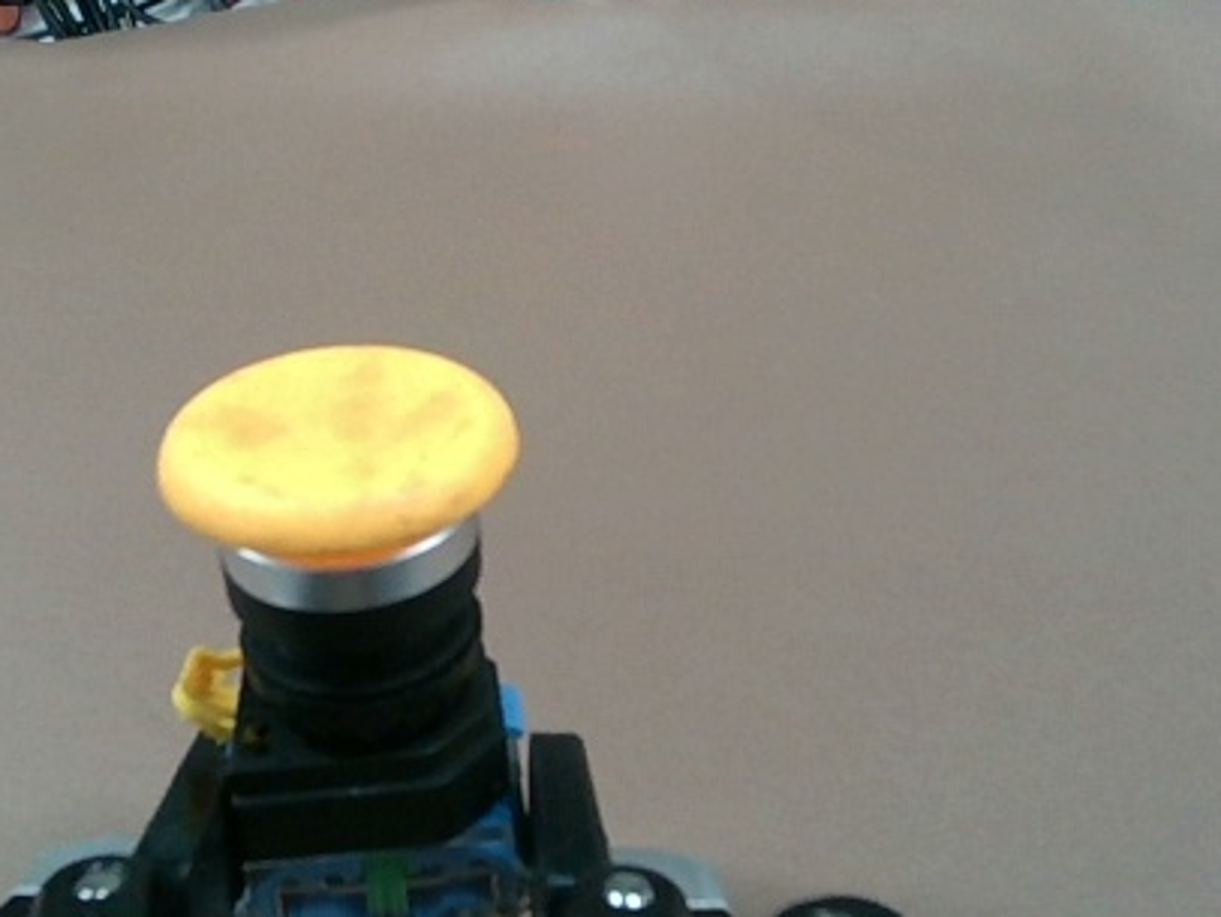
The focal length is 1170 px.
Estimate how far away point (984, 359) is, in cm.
26.3
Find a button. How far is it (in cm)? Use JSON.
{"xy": [338, 458], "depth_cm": 12.0}
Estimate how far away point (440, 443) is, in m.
0.121
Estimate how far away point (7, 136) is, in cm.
45.8
